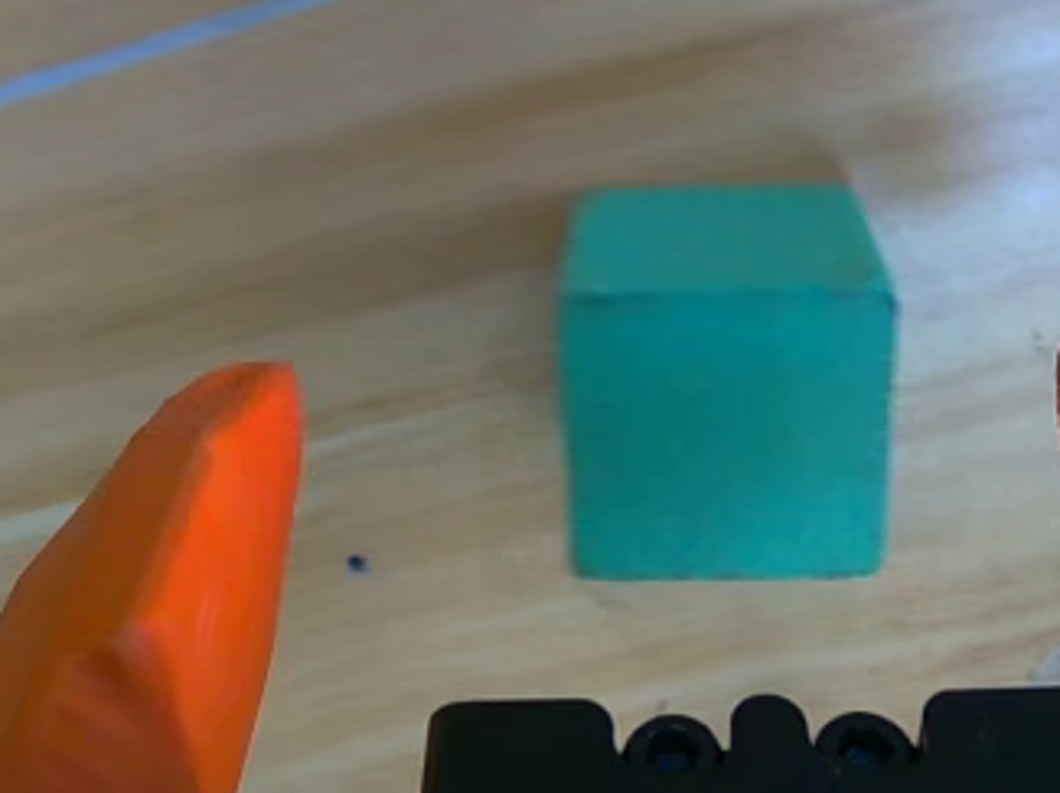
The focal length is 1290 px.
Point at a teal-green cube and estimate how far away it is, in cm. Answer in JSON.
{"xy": [725, 305], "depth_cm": 15.0}
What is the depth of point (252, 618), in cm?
12.0
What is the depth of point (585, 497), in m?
0.16
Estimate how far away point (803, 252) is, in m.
0.16
